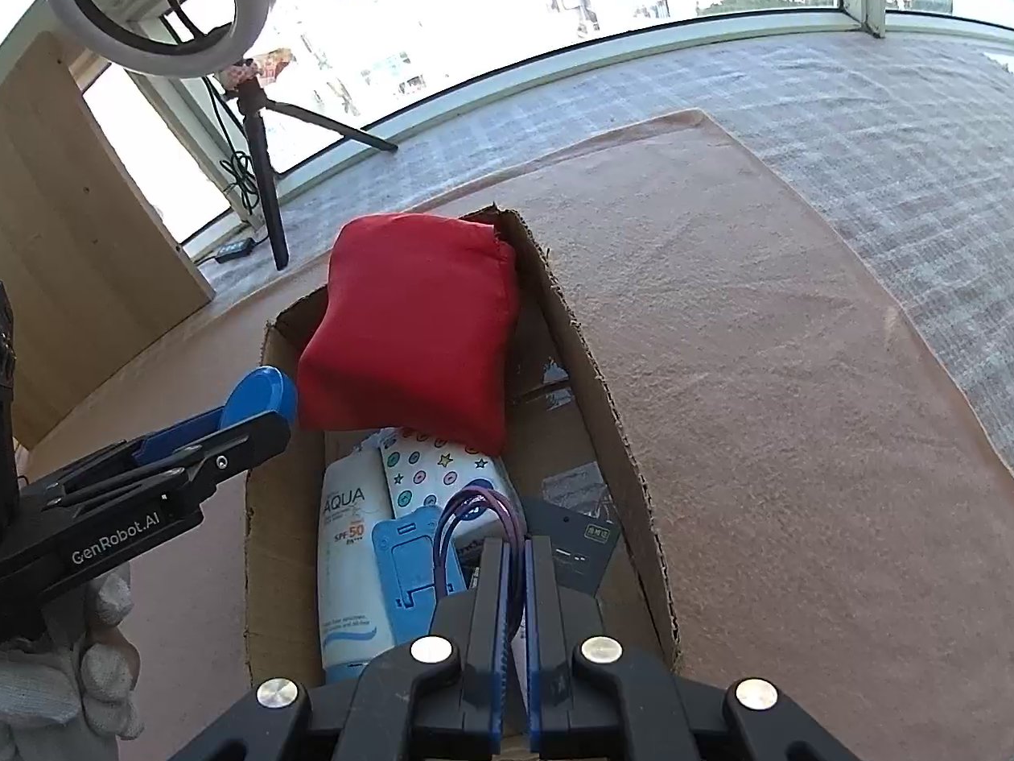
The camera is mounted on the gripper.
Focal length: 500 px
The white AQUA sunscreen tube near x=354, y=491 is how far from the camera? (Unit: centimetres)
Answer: Around 23.7 cm.
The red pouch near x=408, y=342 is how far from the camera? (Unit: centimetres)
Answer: Around 21.8 cm.
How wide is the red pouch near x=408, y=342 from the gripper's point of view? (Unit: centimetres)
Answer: Probably around 8.9 cm.
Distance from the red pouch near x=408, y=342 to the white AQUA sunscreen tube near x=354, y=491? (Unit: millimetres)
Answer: Close to 79 mm.
